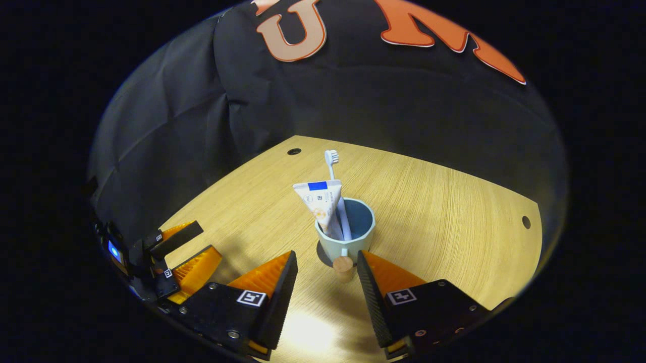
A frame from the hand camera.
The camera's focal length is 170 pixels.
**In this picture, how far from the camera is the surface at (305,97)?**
19.4 inches

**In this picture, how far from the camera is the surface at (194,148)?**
21.0 inches

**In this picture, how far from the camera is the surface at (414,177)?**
17.0 inches

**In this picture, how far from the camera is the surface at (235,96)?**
19.9 inches

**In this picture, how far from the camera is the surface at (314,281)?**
10.0 inches

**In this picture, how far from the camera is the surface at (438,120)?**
12.7 inches

